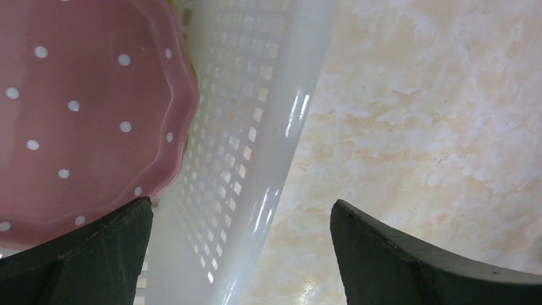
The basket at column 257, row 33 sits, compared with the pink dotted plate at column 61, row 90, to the right in the photo.
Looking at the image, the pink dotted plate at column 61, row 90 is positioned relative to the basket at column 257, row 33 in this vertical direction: down.
